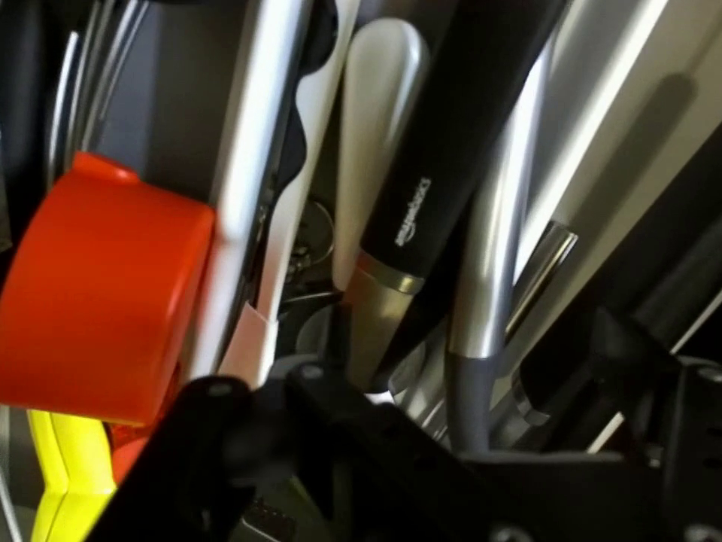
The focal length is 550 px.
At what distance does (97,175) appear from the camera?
0.181m

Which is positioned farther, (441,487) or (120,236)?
(120,236)

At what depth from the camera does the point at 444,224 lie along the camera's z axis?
0.173 m

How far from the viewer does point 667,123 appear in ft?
0.648

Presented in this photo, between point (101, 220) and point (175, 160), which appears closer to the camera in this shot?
point (101, 220)

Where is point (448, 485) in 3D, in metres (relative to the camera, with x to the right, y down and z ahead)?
(0.013, 0.031, 0.079)

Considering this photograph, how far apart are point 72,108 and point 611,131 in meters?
0.187

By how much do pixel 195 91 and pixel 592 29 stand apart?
13.6 cm

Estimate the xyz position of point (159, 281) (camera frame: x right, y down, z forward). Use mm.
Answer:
(-60, 3, 167)

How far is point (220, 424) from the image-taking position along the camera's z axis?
4.03 inches

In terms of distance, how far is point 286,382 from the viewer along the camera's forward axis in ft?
0.381

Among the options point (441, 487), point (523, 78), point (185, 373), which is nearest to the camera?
point (441, 487)

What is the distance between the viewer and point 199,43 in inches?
7.73

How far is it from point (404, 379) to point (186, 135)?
137 millimetres

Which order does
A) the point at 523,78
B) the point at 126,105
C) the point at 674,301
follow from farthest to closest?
the point at 126,105 → the point at 674,301 → the point at 523,78

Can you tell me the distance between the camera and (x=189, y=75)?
0.202 m

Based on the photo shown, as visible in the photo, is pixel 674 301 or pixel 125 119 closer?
pixel 674 301

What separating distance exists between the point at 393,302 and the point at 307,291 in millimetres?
52

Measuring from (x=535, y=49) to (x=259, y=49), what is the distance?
8.3 centimetres

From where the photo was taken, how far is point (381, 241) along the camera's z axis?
0.180m

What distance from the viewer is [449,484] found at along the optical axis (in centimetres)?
7.9

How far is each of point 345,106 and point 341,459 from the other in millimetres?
133

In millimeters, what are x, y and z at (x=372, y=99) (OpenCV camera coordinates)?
(4, -58, 188)
